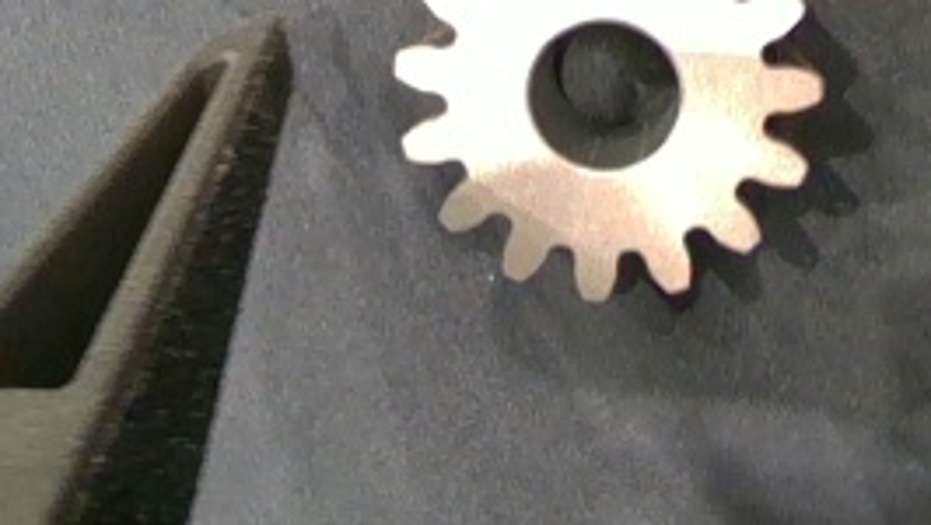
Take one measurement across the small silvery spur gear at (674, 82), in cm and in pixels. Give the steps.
Actual size ≈ 3.6 cm
Edge pixels: (445, 104), (804, 70)
Apparent size = sqrt((804 - 445)^2 + (104 - 70)^2) = 361 px
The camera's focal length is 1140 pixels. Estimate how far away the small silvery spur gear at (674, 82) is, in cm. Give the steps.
Depth = focal length * actual size / apparent size = 1140 * 3.6 / 361 = 11.4 cm
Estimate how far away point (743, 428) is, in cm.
14.3
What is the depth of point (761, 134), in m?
0.112
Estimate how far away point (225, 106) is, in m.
0.105
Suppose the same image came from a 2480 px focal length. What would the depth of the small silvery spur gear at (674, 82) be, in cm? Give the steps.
Depth = focal length * actual size / apparent size = 2480 * 3.6 / 361 = 24.7 cm
